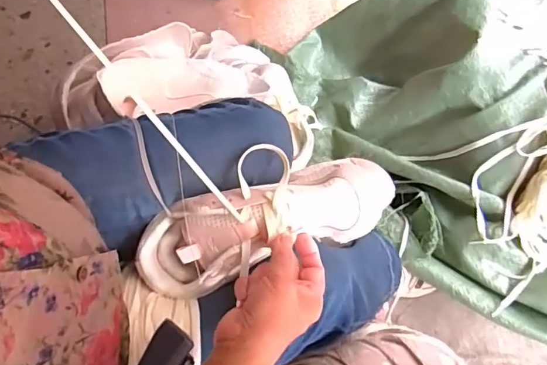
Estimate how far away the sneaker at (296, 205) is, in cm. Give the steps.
Edges: (135, 267), (389, 174)
Real size across the view: about 27.9 cm
Size in pixels = sqrt((389 - 135)^2 + (267 - 174)^2) = 270 px
Focal length: about 440 px
Distance from the camera = focal length * real size / size in pixels = 440 * 27.9 / 270 = 45.5 cm
